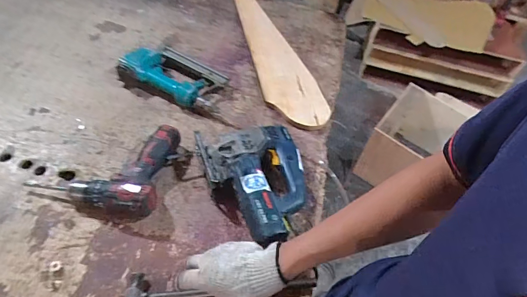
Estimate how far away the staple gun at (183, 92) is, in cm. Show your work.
Endpoints: (118, 59), (210, 105)
True span ≈ 25.5 cm
Apparent span = √((210 - 118)² + (105 - 59)²) = 103 px
Focal length ≈ 360 px
Distance = focal length × true span / apparent span = 360 × 25.5 / 103 = 89.1 cm
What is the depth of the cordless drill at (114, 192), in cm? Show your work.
Endpoints: (26, 186), (172, 126)
True span ≈ 31.1 cm
Apparent span = √((172 - 26)² + (186 - 126)²) = 158 px
Distance = focal length × true span / apparent span = 360 × 31.1 / 158 = 70.9 cm
